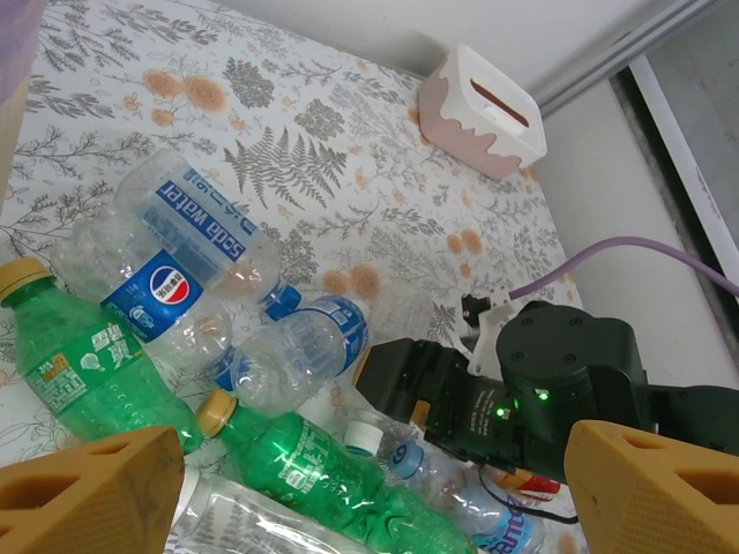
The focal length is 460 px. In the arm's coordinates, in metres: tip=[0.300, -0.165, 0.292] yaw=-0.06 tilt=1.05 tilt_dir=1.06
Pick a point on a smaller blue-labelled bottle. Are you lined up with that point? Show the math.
Smaller blue-labelled bottle: pixel (306, 346)
Spot straight below the gripper: (121, 482)
Gap right in the picture ≈ 0.100 m
Gap up in the picture ≈ 0.096 m
Picture right, in the arm's axes = (cos(yaw), sin(yaw)) = (cos(-0.06), sin(-0.06)) = (0.998, -0.060)
Picture up, in the arm's axes = (-sin(yaw), cos(yaw)) = (0.060, 0.998)
Move = gap right × picture right + gap up × picture up = 0.100 × (0.998, -0.060) + 0.096 × (0.060, 0.998) = (0.106, 0.090) m
New position = tip + move = (0.300, -0.165) + (0.106, 0.090) = (0.406, -0.075) m
Length of the move = √(0.106² + 0.090²) = 0.139 m
Lined up (within 0.02 m)? 0.139 ≥ 0.02, so no
